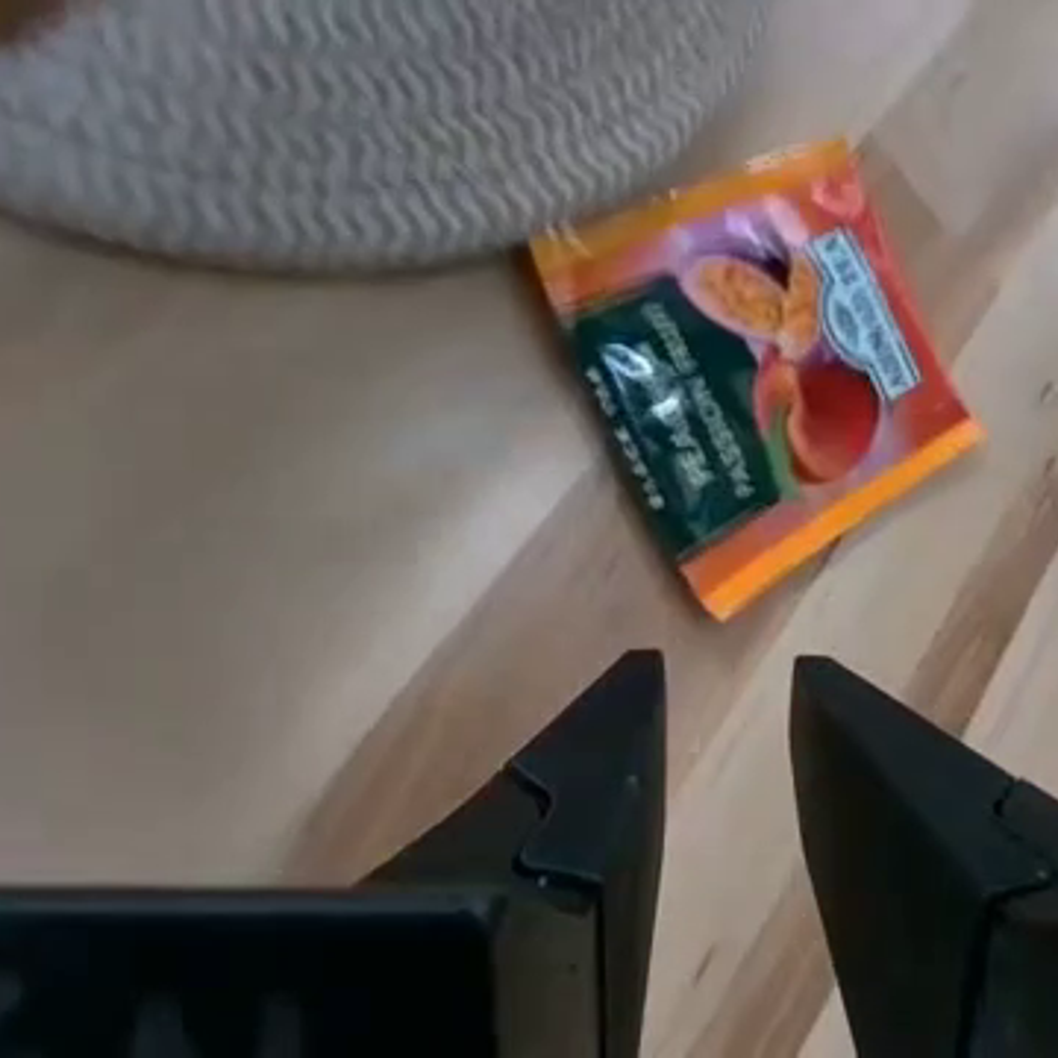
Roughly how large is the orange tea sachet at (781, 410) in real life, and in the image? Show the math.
True size ~ 6.5 cm
Edges: (681, 188), (838, 536)
Apparent size = sqrt((838 - 681)**2 + (536 - 188)**2) = 382 px
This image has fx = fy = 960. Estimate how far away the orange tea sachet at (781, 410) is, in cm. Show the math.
Distance = focal length * true size / apparent size = 960 * 6.5 / 382 = 16.3 cm
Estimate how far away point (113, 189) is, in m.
0.117
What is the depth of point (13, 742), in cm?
10.9
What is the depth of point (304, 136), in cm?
12.9
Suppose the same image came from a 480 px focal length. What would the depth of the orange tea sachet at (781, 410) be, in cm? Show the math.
Distance = focal length * true size / apparent size = 480 * 6.5 / 382 = 8.2 cm
